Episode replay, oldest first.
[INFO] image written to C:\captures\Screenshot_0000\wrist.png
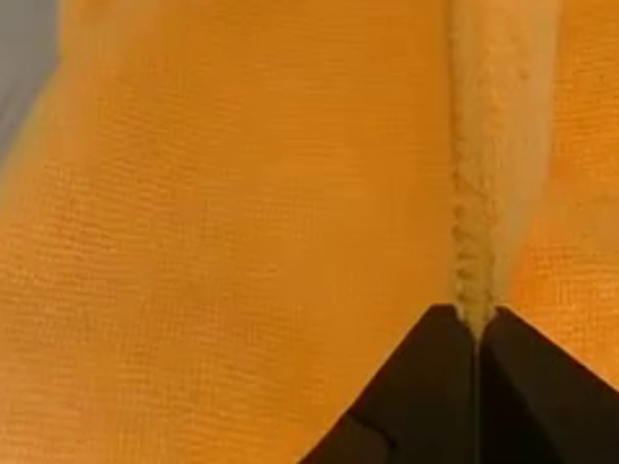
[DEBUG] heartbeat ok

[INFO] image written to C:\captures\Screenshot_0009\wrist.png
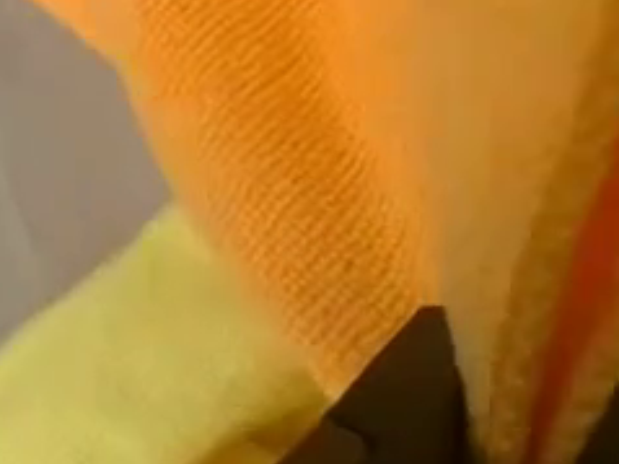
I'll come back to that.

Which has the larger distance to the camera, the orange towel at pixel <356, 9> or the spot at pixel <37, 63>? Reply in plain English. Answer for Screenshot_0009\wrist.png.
The spot at pixel <37, 63> is deeper.
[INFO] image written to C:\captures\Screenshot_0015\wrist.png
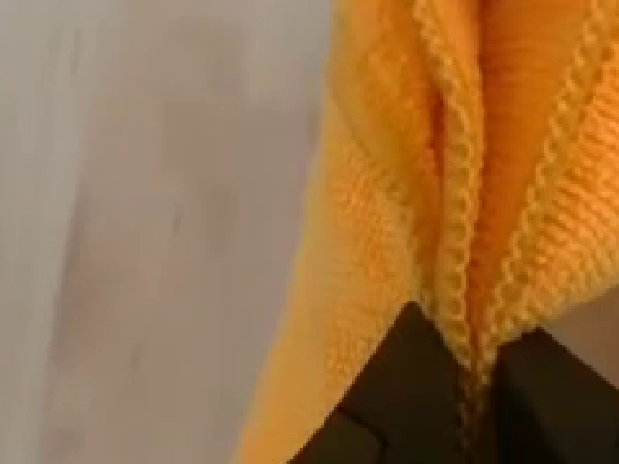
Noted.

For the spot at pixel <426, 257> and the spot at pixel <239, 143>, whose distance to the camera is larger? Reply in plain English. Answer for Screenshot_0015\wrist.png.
The spot at pixel <239, 143>, I'd say.
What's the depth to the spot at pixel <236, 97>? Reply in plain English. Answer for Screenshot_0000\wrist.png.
That's 19.9 cm.
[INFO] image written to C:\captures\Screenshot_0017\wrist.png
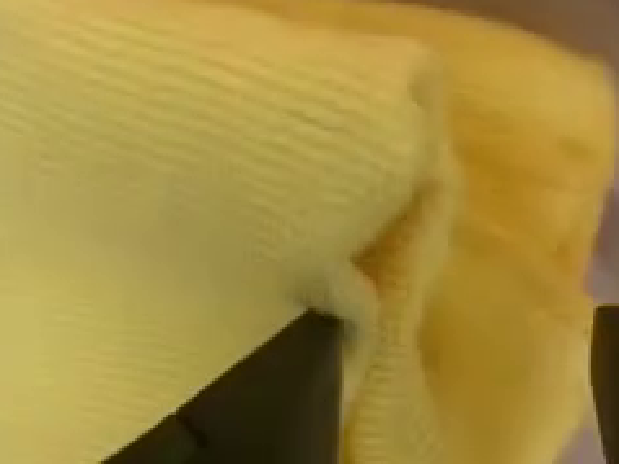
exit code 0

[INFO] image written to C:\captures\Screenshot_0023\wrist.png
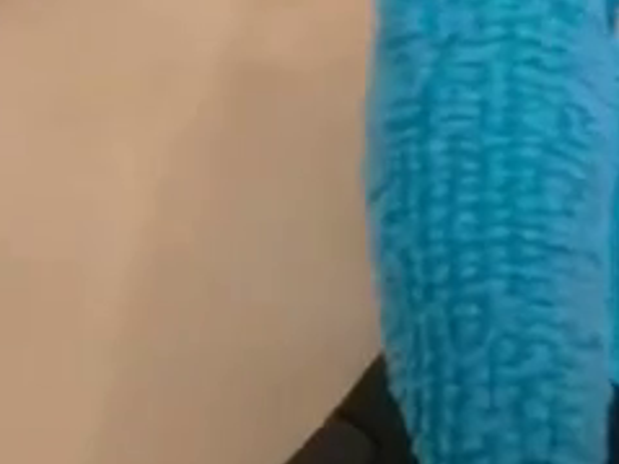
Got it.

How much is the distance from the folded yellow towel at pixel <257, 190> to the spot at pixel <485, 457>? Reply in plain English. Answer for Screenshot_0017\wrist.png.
Estimated: 5.5 cm.
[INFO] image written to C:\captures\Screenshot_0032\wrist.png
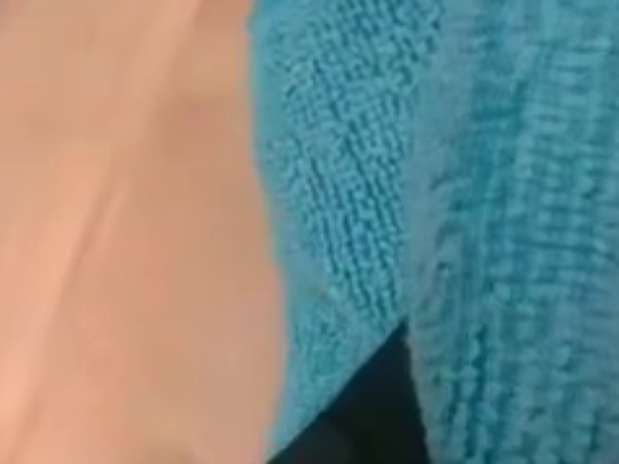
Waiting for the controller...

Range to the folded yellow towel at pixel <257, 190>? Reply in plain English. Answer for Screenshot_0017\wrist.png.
Its depth is about 11.0 cm.
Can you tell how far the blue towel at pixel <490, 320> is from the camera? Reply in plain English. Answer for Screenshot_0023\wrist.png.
Its depth is about 7.2 cm.
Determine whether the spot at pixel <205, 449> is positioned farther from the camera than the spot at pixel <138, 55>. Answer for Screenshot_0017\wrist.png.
No
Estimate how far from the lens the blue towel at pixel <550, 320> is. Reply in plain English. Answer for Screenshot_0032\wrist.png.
That's 6.7 cm.
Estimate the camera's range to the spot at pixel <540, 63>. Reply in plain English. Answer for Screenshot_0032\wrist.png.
It's 7.1 cm away.
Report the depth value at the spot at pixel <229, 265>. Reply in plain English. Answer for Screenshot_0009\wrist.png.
That's 13.8 cm.
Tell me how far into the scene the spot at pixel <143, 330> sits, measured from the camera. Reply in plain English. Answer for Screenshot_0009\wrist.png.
Maybe 18.1 cm.
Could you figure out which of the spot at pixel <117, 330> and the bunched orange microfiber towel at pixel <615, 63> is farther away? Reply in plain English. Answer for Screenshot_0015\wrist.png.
Probably the spot at pixel <117, 330>.
